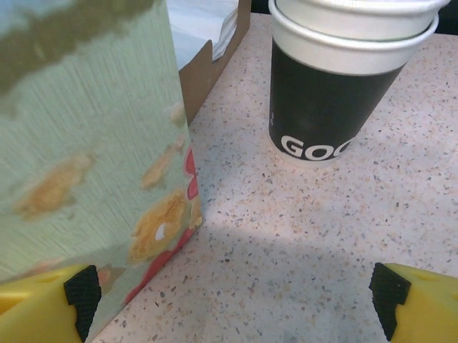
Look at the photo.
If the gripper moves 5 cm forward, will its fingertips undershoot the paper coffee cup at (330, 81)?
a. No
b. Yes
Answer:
b
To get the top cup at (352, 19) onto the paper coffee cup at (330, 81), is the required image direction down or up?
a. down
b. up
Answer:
a
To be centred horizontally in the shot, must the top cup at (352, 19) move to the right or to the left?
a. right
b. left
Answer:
b
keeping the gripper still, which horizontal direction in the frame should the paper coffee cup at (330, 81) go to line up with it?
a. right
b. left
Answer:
b
